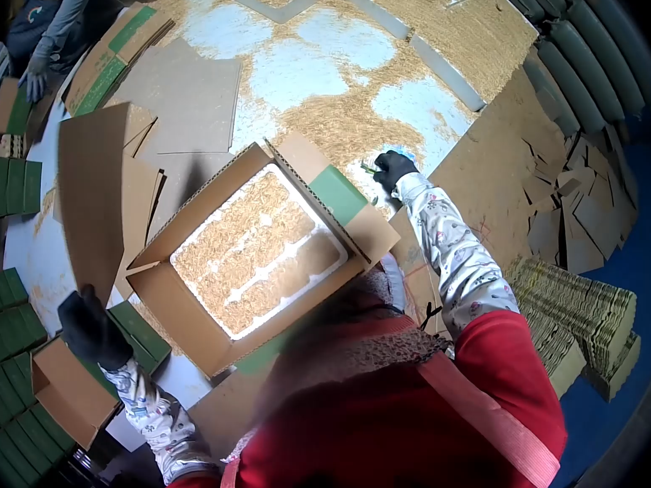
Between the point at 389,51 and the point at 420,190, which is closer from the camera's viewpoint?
the point at 420,190

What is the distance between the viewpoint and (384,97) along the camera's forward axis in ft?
1.695

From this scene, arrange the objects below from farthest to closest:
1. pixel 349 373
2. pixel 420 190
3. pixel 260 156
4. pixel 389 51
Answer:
pixel 389 51 → pixel 420 190 → pixel 260 156 → pixel 349 373

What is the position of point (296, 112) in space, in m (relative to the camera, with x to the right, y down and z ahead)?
(-0.060, -0.284, 0.509)

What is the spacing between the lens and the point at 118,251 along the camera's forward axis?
0.299m

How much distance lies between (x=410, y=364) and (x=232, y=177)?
1.106 feet

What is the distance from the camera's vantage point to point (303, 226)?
0.373 metres

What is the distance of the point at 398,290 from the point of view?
54.6 cm

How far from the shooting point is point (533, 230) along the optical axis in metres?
1.322

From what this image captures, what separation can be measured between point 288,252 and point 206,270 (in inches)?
5.43

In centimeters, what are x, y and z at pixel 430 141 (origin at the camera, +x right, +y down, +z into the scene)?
(24.6, -23.5, 53.1)

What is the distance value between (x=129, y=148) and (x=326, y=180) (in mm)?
508

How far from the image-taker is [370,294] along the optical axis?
1.704ft

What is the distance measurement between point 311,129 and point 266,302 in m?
0.353

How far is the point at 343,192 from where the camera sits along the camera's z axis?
45.2cm

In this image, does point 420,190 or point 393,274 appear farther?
point 393,274

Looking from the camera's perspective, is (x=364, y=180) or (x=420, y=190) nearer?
(x=420, y=190)

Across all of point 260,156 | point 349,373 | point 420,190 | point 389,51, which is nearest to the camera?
point 349,373

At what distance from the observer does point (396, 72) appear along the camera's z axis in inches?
19.79

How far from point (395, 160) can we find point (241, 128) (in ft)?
1.111

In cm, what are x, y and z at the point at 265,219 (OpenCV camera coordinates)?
(-8.7, -3.6, 37.0)

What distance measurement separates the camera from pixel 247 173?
362 mm

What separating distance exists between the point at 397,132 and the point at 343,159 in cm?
13.9
